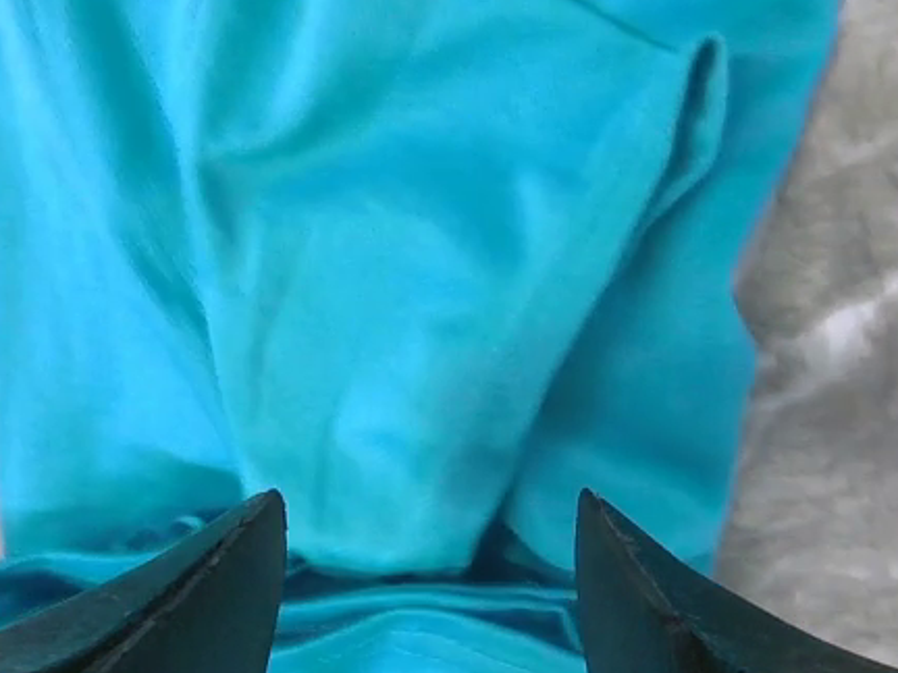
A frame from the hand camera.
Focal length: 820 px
With respect to the fingers, the teal cloth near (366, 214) is located on the left.
Along the tool axis, the teal cloth sits beyond the tool tip by 3 inches.
